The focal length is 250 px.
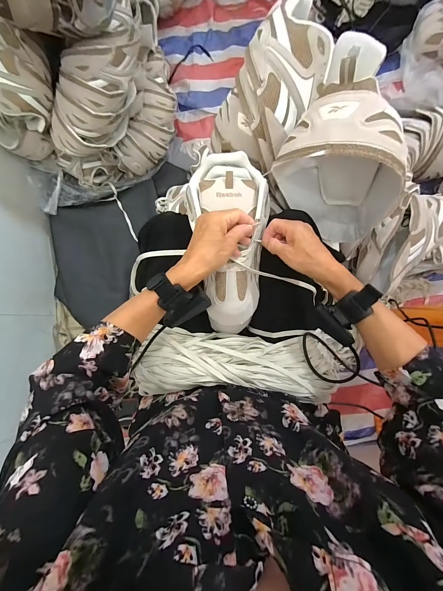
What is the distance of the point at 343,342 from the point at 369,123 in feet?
0.904

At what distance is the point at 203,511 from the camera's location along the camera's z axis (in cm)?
19.0

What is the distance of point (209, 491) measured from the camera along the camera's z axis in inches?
8.32

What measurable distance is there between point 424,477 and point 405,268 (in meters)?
0.534

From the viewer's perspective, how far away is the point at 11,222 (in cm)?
64.5

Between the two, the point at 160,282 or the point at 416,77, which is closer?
the point at 160,282

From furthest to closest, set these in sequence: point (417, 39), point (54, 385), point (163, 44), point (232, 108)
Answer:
point (163, 44) → point (417, 39) → point (232, 108) → point (54, 385)

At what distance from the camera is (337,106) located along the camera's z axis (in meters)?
0.304

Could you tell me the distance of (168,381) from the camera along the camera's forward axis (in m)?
0.398

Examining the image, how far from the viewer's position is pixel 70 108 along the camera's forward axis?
0.560 metres

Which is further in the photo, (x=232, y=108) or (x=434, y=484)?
(x=232, y=108)

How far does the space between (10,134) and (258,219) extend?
0.703 metres

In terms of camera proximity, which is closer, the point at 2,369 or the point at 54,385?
the point at 54,385

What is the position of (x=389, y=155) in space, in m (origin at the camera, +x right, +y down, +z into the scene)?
(0.200, -0.166, 0.296)

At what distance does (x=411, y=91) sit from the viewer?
72.5 centimetres

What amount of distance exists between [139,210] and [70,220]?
0.198 m

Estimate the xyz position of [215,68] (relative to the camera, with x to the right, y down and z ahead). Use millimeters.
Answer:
(-20, -737, 808)

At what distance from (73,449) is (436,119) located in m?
0.944

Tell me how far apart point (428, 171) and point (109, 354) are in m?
0.899

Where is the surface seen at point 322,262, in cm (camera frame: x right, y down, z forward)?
(13.2, -4.3, 32.5)

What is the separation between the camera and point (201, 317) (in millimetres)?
456

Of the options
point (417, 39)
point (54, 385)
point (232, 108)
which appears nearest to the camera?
point (54, 385)

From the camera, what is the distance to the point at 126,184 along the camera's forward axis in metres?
0.756
